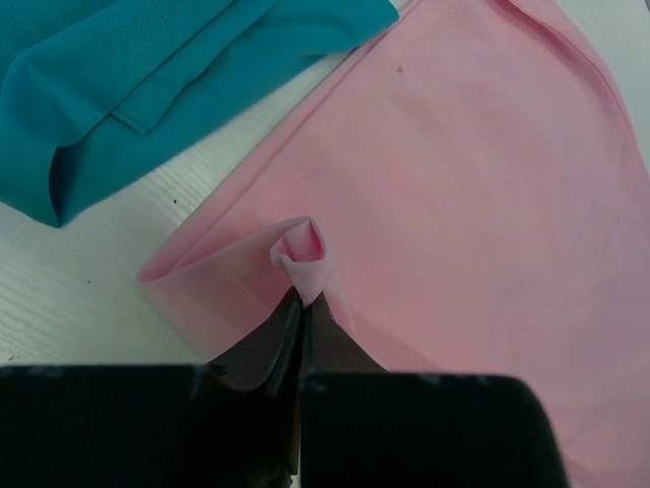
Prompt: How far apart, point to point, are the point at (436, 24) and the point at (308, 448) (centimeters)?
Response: That's roughly 26 cm.

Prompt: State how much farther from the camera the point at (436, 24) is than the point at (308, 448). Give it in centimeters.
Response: Something like 20 cm.

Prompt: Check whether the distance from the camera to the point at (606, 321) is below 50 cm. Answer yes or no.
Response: yes

